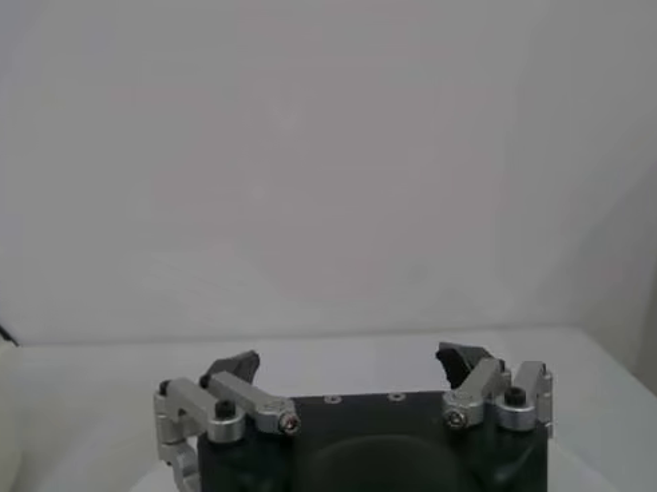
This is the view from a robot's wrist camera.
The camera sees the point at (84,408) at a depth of 17 inches.
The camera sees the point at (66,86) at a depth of 19 inches.
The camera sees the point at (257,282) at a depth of 21 inches.
